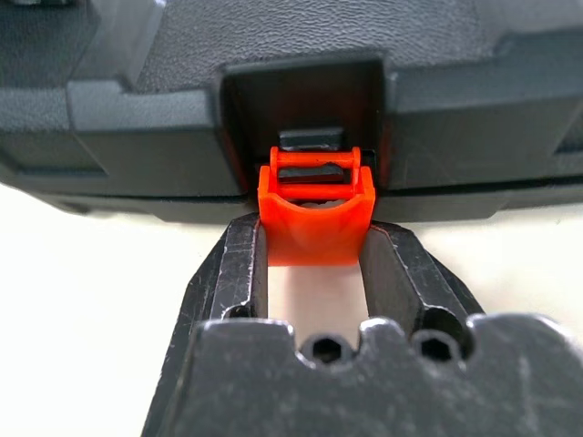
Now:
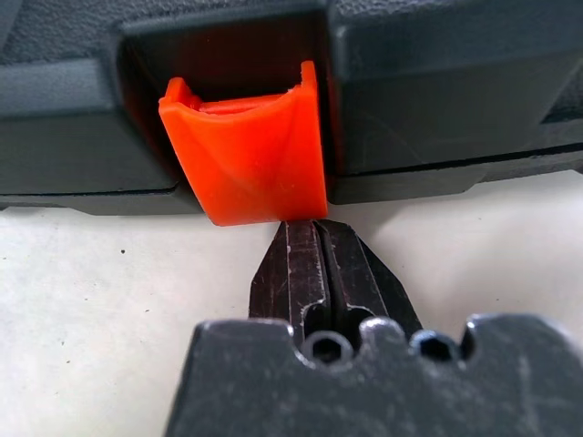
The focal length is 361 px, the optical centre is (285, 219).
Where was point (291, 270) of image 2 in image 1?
on the gripper
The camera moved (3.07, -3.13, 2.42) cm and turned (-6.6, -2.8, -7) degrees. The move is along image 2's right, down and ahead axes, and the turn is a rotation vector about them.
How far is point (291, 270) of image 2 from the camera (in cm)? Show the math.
Match in image 1: it moves with the camera, so can't triangulate
Depth by eye ≈ 6.8 cm
